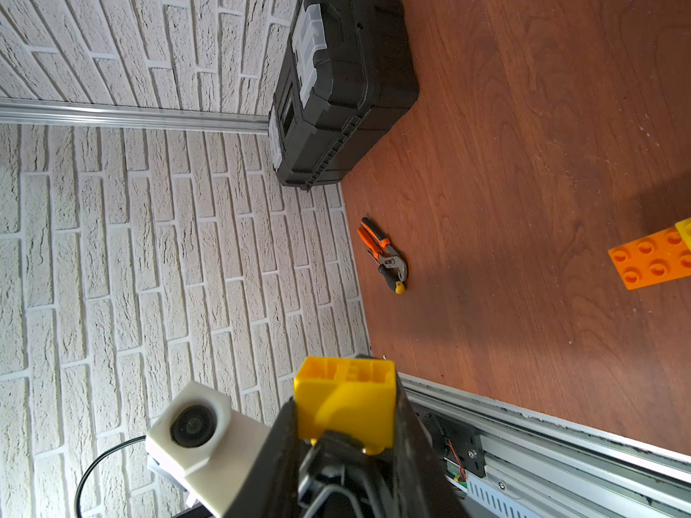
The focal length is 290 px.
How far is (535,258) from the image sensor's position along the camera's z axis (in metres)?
0.351

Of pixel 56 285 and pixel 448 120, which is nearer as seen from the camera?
pixel 448 120

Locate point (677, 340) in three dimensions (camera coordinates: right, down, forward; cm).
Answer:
(28.6, 6.6, 24.8)

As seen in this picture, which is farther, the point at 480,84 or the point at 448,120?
the point at 448,120

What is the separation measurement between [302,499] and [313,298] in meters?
0.719

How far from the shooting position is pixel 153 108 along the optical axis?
73.7 cm

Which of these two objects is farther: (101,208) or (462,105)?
(101,208)

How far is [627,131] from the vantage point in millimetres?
262

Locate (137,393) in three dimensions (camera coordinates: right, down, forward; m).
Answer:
(-0.445, 0.268, 0.633)

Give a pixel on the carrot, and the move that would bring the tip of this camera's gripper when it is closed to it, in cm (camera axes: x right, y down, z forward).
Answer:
(688, 248), offset (22.4, -5.5, 9.3)

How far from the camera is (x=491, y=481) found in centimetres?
44.5

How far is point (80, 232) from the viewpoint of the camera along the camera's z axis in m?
0.647

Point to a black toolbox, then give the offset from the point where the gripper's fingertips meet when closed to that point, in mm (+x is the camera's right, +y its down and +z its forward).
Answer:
(343, 90), offset (-5, -297, 358)

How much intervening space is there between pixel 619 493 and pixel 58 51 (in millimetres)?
1054

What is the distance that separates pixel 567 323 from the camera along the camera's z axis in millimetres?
327

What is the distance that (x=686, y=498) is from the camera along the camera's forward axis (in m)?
0.258

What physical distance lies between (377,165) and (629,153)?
44.3 cm

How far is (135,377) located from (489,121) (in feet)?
2.640

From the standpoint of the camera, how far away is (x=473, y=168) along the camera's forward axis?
0.419 metres
